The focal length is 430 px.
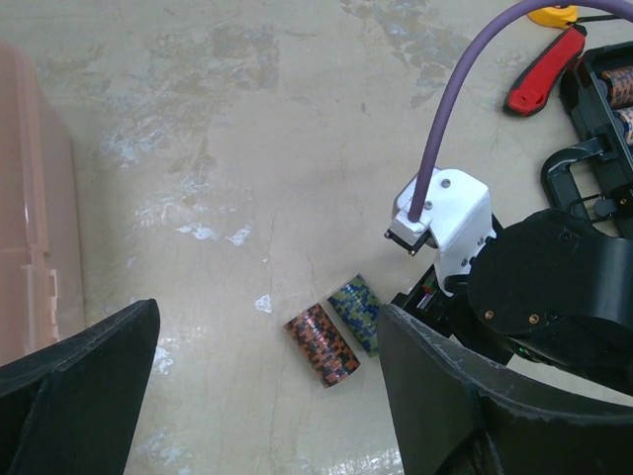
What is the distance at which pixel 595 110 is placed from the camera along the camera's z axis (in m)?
0.454

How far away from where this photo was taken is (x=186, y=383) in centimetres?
38.3

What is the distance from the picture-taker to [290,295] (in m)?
0.413

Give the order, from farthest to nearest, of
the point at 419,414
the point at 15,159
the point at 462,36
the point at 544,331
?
the point at 462,36 > the point at 15,159 > the point at 544,331 > the point at 419,414

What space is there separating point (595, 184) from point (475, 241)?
0.923ft

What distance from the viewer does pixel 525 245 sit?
21.1 centimetres

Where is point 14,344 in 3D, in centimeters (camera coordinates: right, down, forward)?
(-18.6, 6.6, 24.8)

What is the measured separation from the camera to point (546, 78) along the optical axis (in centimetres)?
48.1

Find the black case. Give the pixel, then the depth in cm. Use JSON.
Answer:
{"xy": [590, 99], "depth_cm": 45.7}

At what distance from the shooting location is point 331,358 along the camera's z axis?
0.367 metres

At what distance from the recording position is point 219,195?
0.425m

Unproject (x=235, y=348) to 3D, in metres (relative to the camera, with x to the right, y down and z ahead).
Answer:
(-0.076, 0.104, 0.395)

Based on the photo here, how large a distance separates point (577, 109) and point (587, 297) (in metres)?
0.375

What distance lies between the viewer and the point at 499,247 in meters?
0.221

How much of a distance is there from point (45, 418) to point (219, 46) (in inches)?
18.15

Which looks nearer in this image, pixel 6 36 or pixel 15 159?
pixel 15 159

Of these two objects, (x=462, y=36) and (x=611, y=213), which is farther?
(x=462, y=36)

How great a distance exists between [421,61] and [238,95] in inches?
8.27
